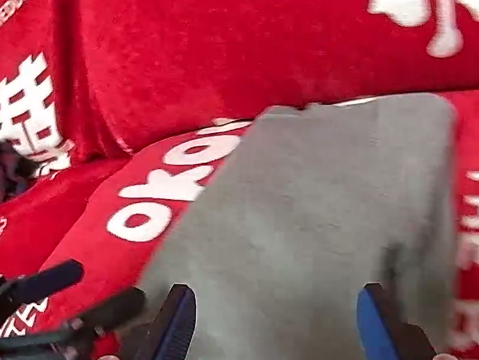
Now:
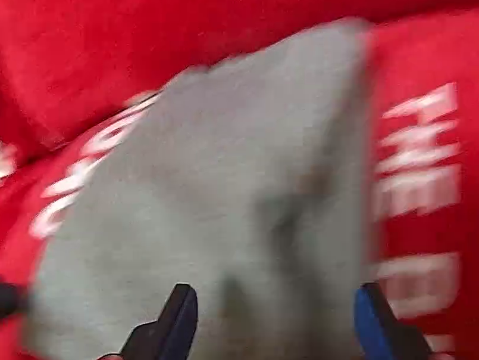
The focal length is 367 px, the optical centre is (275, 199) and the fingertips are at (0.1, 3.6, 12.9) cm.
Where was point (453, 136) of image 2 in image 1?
out of view
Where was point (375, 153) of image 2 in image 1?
[452, 209]
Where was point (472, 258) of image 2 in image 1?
out of view
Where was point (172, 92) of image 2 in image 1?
[270, 125]
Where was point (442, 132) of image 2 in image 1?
out of view
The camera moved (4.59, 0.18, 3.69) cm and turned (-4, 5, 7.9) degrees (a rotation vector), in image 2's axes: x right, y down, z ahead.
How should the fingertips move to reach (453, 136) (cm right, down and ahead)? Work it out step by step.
Same point in image 1: out of view, so can't triangulate
Depth ≈ 19.6 cm
Right of the camera ≈ 10.5 cm
Down from the camera ≈ -3.7 cm
From the fingertips = (right, down, depth) - fingertips = (10.5, -3.7, 19.6) - (0.1, 3.6, 12.9) = (10.4, -7.3, 6.7) cm
Would the fingertips close on that exact spot? no
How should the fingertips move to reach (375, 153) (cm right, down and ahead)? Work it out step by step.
Same point in image 1: (452, 209)
Lens distortion: too large to triangulate
Depth ≈ 21.2 cm
Right of the camera ≈ 6.0 cm
Down from the camera ≈ -2.8 cm
From the fingertips = (right, down, depth) - fingertips = (6.0, -2.8, 21.2) - (0.1, 3.6, 12.9) = (5.9, -6.4, 8.3) cm
Would the fingertips close on that exact spot? no
